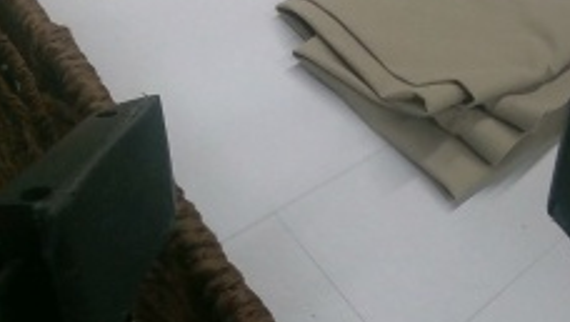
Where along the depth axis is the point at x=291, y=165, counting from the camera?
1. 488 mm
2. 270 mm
2. 270 mm
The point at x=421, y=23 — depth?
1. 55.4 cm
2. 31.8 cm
2. 31.8 cm
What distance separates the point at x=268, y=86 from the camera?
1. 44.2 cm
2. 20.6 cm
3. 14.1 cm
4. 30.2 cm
4. 30.2 cm
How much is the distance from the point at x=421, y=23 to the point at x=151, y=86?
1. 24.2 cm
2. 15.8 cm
2. 15.8 cm
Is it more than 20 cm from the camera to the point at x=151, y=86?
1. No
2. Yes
2. Yes
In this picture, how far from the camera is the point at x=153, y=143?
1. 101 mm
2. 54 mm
1. 101 mm
